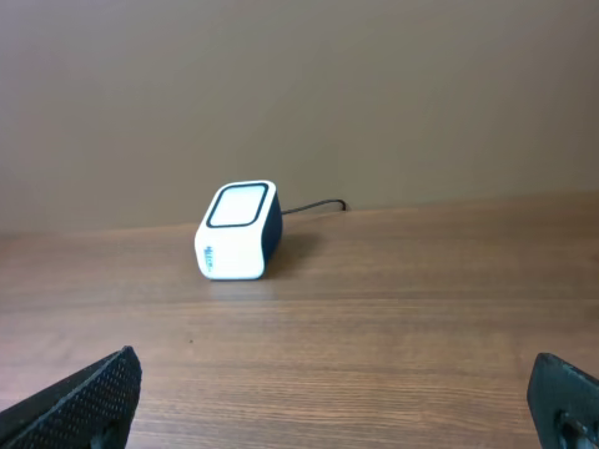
The lateral shift required before the jaws line up with the white-rimmed scanner at (240,231) is 0.115 metres left.
The fingertips would draw even with the white-rimmed scanner at (240,231) after a forward move of 0.364 metres.
